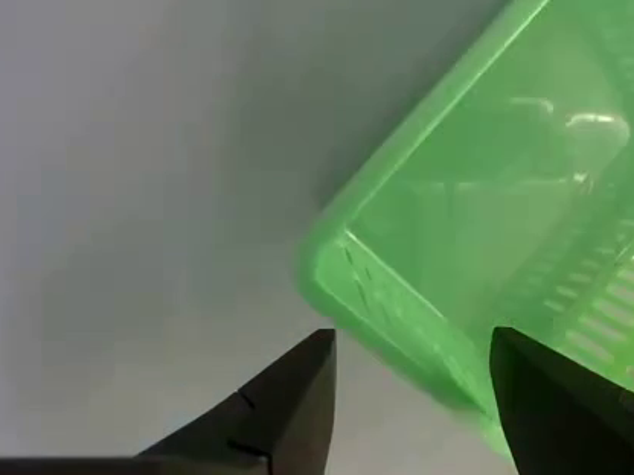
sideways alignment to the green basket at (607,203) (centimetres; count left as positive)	-7
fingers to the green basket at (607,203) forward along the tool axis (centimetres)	8
